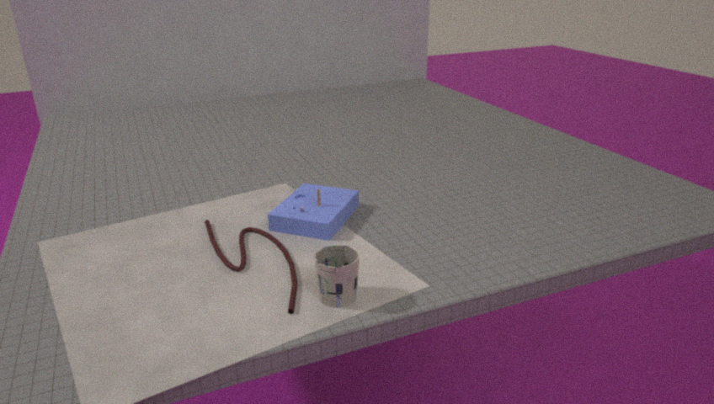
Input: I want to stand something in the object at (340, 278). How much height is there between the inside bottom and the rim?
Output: Around 0.050 m.
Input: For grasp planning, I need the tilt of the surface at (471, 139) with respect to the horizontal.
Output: Around 0 degrees.
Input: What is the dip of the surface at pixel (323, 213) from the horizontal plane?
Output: Around 0 degrees.
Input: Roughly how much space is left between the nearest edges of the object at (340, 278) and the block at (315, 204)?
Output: Around 0.111 m.
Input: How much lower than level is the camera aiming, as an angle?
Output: Around 24 degrees.
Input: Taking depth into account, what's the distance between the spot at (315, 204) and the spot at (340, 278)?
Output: Around 0.225 m.
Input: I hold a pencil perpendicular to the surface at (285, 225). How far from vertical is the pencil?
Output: Around 90 degrees.
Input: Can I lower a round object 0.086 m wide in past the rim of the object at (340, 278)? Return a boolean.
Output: False
